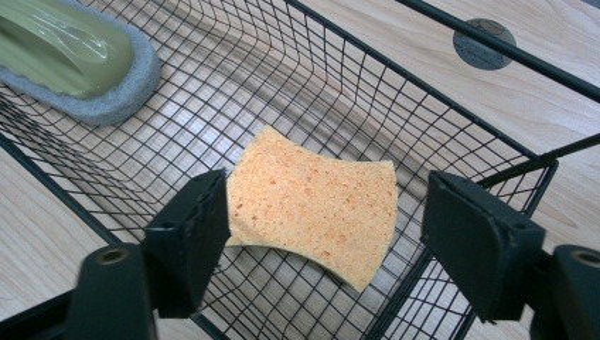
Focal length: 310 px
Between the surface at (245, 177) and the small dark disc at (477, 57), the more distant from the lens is the small dark disc at (477, 57).
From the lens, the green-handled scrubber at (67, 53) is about 0.192 m away.
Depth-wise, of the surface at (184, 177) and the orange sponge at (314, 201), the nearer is the orange sponge at (314, 201).
